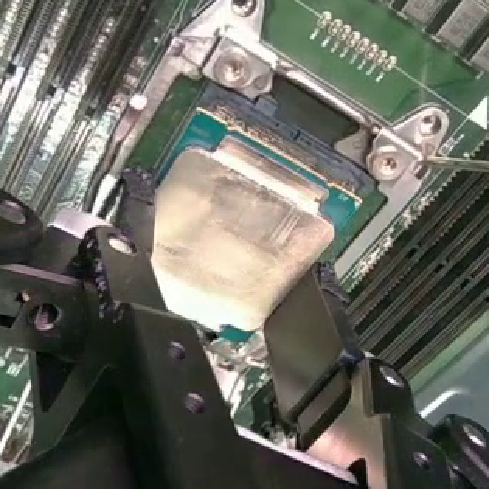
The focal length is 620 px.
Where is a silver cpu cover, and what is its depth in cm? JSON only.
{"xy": [241, 228], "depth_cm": 14.4}
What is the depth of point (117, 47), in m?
0.142
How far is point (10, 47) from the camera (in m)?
0.142
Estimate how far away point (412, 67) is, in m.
0.145
